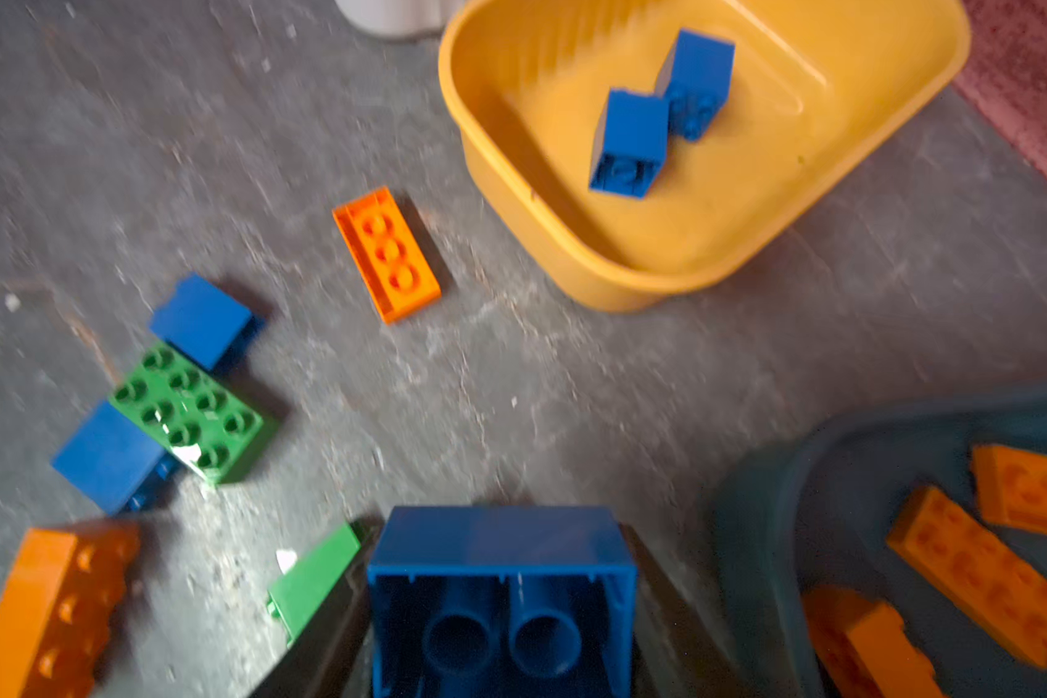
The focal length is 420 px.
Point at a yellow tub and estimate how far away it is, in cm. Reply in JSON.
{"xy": [846, 30], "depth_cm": 24.2}
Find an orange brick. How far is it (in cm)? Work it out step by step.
Position in the image: (394, 270)
Opposite edges: (361, 198), (414, 311)
Span in the image = √((414 - 361)² + (311 - 198)²) = 125 px
Physical span ≈ 6.7 cm
Distance from the camera = focal length × physical span / span in the image = 420 × 6.7 / 125 = 22.5 cm
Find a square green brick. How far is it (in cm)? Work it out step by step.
Position in the image: (176, 403)
Opposite edges: (132, 371), (252, 461)
Span in the image = √((252 - 132)² + (461 - 371)²) = 150 px
Physical span ≈ 6.6 cm
Distance from the camera = focal length × physical span / span in the image = 420 × 6.6 / 150 = 18.5 cm
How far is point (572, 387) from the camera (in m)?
0.210
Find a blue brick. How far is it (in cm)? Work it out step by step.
Position in the image: (632, 125)
Opposite edges: (595, 137), (666, 150)
Span in the image = √((666 - 595)² + (150 - 137)²) = 72 px
Physical span ≈ 3.6 cm
Distance from the camera = focal length × physical span / span in the image = 420 × 3.6 / 72 = 21.0 cm
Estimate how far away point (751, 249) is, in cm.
16.0
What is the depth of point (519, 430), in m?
0.203
